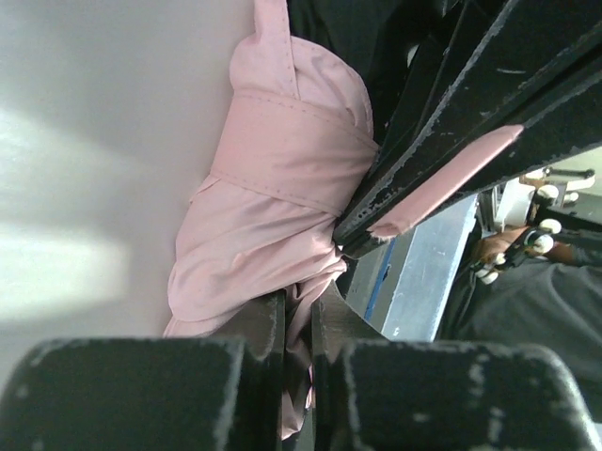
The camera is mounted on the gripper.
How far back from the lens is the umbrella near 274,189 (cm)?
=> 10.1 cm
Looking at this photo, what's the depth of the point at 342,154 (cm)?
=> 10.5 cm
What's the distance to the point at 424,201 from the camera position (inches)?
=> 3.5 in
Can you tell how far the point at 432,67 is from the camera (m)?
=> 0.118 m
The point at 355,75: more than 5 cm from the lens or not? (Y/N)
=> Y
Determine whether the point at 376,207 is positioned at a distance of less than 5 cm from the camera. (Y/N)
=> N
